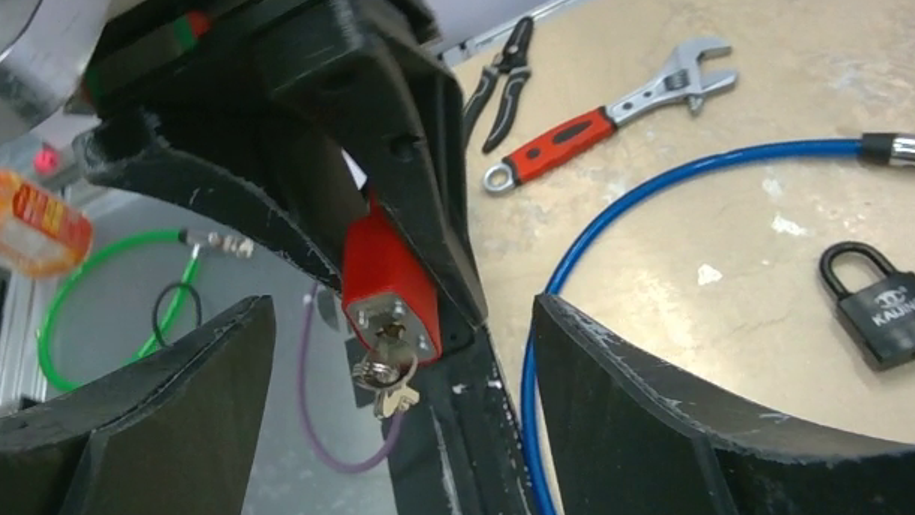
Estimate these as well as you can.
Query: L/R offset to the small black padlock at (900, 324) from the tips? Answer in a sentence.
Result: Seen from the wrist camera, the small black padlock at (900, 324) is offset from the fingertips by 321 millimetres to the right.
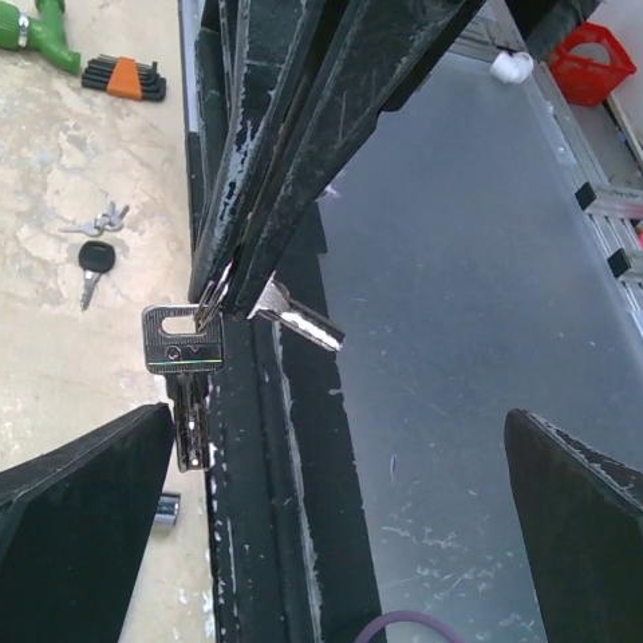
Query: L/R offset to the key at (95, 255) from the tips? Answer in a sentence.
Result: Seen from the wrist camera, the key at (95, 255) is offset from the fingertips by 209 millimetres to the left.
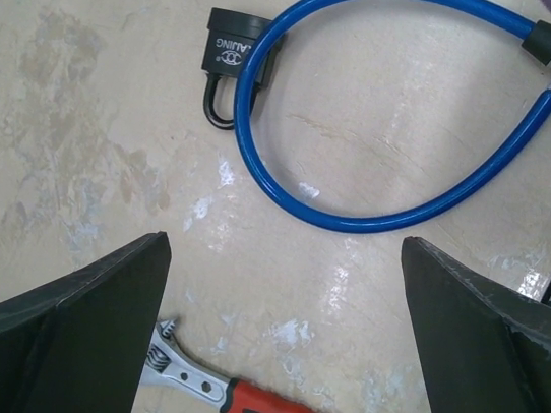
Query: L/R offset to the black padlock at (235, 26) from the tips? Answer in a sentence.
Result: Seen from the wrist camera, the black padlock at (235, 26) is offset from the fingertips by 44 millimetres to the left.
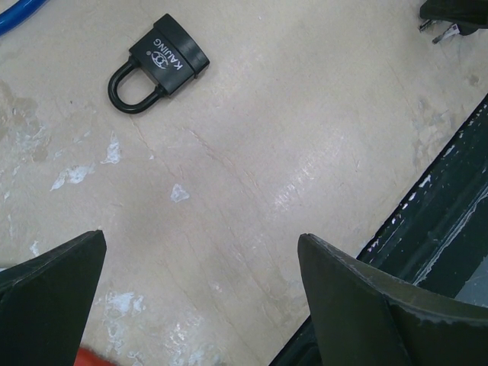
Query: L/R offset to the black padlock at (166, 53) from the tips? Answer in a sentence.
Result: Seen from the wrist camera, the black padlock at (166, 53) is offset from the fingertips by 35 millimetres to the left.
